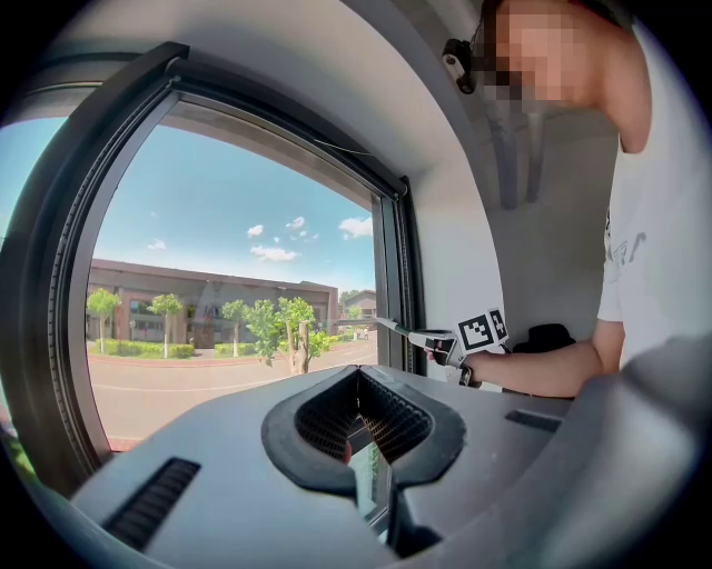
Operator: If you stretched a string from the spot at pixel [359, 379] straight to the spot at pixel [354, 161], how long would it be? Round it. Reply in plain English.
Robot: The segment joining the spot at pixel [359, 379] and the spot at pixel [354, 161] has a length of 57 centimeters.
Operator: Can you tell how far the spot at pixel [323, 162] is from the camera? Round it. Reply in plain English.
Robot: The camera sees the spot at pixel [323, 162] at a depth of 48 centimeters.
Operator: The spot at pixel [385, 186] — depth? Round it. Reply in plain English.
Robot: The distance from the camera to the spot at pixel [385, 186] is 58 centimeters.
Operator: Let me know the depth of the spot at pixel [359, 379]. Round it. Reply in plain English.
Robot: The range from the camera to the spot at pixel [359, 379] is 10 centimeters.
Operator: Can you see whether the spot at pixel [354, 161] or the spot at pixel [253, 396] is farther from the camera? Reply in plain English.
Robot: Ranking the spot at pixel [354, 161] and the spot at pixel [253, 396] by depth, the farther comes out as the spot at pixel [354, 161].
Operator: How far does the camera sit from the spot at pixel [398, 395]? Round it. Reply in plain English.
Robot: The z-distance from the camera to the spot at pixel [398, 395] is 7 centimeters.
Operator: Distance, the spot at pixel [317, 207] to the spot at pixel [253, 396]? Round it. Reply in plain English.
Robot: The estimated distance from the spot at pixel [253, 396] to the spot at pixel [317, 207] is 51 centimeters.
